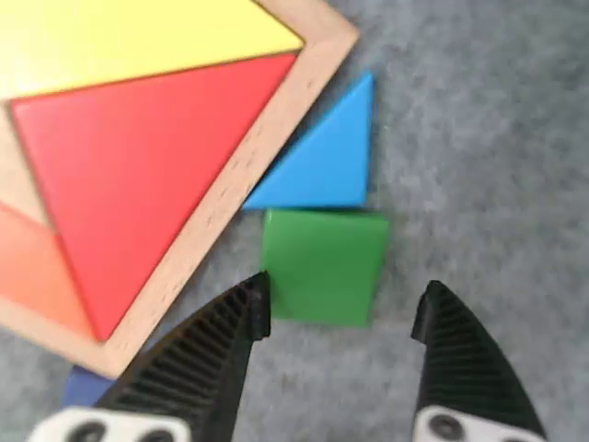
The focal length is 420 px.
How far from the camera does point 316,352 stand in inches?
5.73

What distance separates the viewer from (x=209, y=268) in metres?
0.132

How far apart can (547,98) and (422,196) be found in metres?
0.044

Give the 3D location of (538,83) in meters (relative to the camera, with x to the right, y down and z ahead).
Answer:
(0.071, -0.038, 0.120)

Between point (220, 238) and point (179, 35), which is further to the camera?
point (220, 238)

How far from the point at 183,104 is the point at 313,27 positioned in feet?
0.125

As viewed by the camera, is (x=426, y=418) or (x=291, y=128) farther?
(x=291, y=128)

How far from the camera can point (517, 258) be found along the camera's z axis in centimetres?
13.9

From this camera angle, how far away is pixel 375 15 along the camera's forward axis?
110 millimetres

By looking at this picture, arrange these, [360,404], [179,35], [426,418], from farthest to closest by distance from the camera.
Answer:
1. [360,404]
2. [179,35]
3. [426,418]

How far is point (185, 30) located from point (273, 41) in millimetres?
22

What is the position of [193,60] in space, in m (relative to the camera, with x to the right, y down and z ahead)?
(-0.024, -0.039, 0.105)

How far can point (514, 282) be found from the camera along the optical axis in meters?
0.142

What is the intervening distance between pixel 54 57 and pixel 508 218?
137mm

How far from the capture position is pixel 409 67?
0.116 m

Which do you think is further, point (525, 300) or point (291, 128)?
point (525, 300)

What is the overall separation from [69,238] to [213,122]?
5.2 centimetres

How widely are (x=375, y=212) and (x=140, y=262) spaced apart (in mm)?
71

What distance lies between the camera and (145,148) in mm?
111

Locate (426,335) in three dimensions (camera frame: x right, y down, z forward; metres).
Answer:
(0.034, 0.030, 0.104)

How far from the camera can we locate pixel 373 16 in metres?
0.110

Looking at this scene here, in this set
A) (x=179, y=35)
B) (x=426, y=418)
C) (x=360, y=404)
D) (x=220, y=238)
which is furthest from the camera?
(x=360, y=404)

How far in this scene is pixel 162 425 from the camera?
73 millimetres
